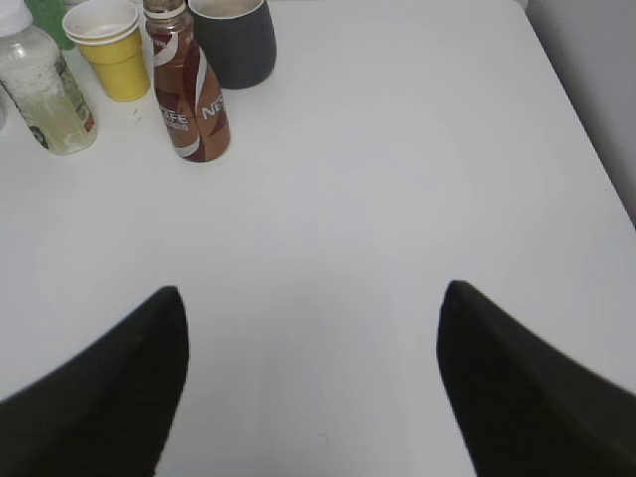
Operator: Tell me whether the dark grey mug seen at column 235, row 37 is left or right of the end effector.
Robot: left
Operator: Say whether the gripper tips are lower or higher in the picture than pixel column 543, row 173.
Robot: lower
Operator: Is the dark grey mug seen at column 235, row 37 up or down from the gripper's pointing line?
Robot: up
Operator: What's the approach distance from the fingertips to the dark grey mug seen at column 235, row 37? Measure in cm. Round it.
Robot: 41 cm
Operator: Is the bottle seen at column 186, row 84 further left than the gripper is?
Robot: yes
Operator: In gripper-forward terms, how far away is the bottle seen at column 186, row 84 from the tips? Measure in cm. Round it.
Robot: 31 cm
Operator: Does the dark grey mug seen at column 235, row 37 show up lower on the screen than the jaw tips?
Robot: no
